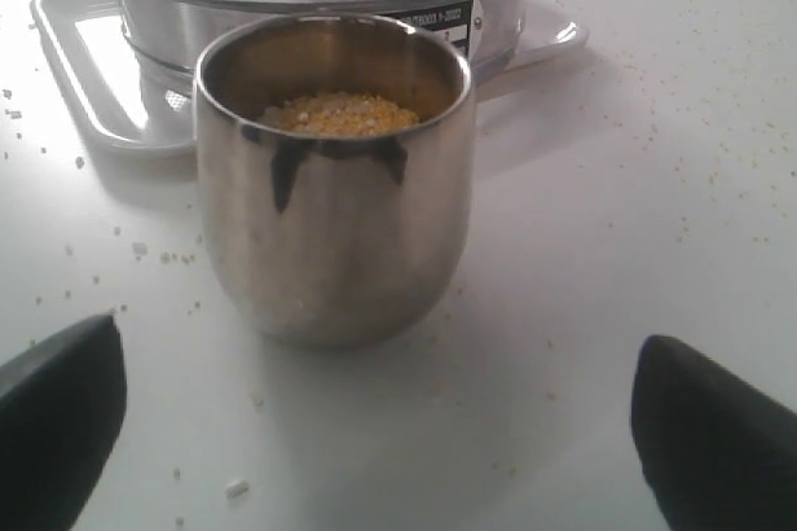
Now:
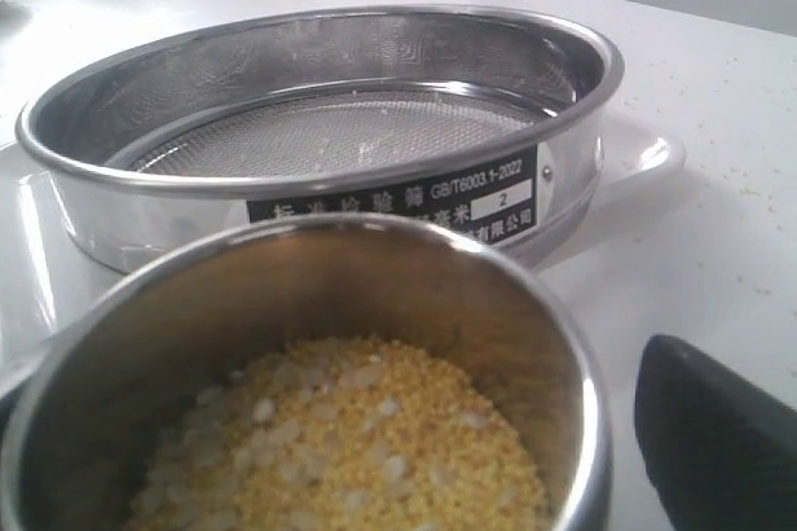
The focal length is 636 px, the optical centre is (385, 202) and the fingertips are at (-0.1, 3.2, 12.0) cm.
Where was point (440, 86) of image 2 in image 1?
out of view
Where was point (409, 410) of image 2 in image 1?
[382, 124]
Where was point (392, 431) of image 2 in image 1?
[372, 132]
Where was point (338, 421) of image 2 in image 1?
[344, 125]
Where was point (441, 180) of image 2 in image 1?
[406, 15]
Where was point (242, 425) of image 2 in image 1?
[291, 122]
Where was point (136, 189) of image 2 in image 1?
[190, 1]
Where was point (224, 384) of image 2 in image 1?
[279, 106]
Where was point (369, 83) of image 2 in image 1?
out of view
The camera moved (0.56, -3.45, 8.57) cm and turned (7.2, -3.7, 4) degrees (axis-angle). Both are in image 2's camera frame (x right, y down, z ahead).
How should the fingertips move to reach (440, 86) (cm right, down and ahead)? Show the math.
Same point in image 1: out of view, so can't triangulate
Estimated depth ≈ 33.0 cm
Right of the camera = (x - centre x) × depth / focal length = (440 - 385) × 33.0 / 636 = 2.9 cm
Down from the camera = (y - centre y) × depth / focal length = (86 - 202) × 33.0 / 636 = -6.0 cm
From the fingertips = (right, down, depth) - fingertips = (2.9, -6.0, 33.0) - (-0.1, 3.2, 12.0) = (3.0, -9.2, 21.0) cm
Between the fingers? no
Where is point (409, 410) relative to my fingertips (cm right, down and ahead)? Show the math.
Same point in image 1: (382, 124)
Lens distortion: small
Corrected for the turn = (382, 124) rotated by (-7.2, 3.7, -4) degrees = (420, 203)
Shift in y = 203 - 410 = -207 px
Pixels from centre = 203 - 202 = 1 px
Depth = (focal length × move down - pixels from centre × move ahead) / shift = (636 × (-3.45) - 1 × 8.57) / (-207) = (-2194.2 - 8.57) / (-207) = -2202.77 / (-207) = 10.6 cm
Right of the camera = (x - centre x) × depth / focal length = (409 - 385) × 10.6 / 636 = 0.4 cm
Down from the camera = (y - centre y) × depth / focal length = (410 - 202) × 10.6 / 636 = 3.5 cm
From the fingertips = (right, down, depth) - fingertips = (0.4, 3.5, 10.6) - (-0.1, 3.2, 12.0) = (0.5, 0.3, -1.4) cm
Between the fingers? yes
